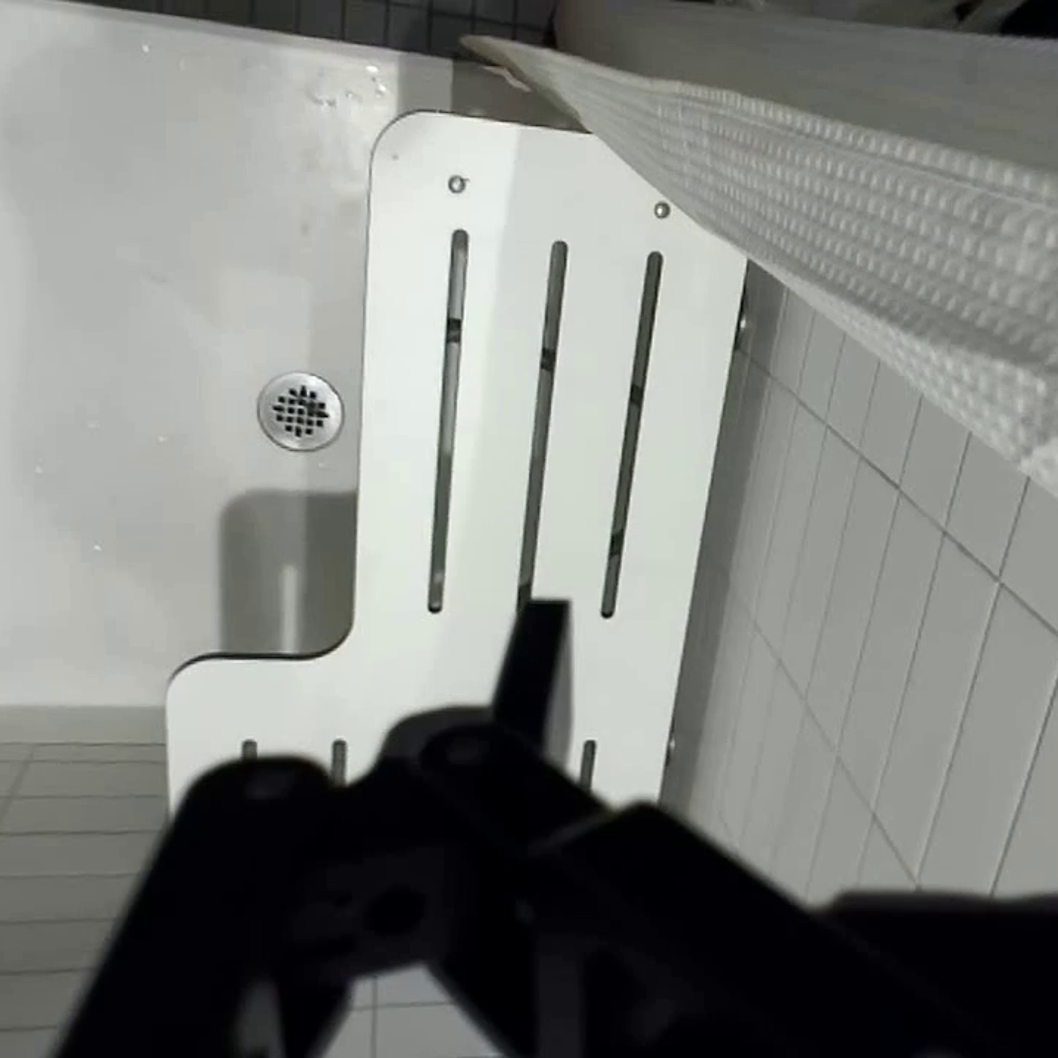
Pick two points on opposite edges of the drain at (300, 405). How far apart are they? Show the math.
True size: about 10.6 cm
Edges: (300, 372), (300, 450)
Size in pixels = 450 - 372 = 78 px
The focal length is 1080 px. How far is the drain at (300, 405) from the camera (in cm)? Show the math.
Depth = focal length * true size / size in pixels = 1080 * 10.6 / 78 = 146.8 cm
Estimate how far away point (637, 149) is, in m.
0.680
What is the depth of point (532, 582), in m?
1.053
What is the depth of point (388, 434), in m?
0.969
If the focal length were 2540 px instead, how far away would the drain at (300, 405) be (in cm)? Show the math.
Depth = focal length * true size / size in pixels = 2540 * 10.6 / 78 = 345.2 cm
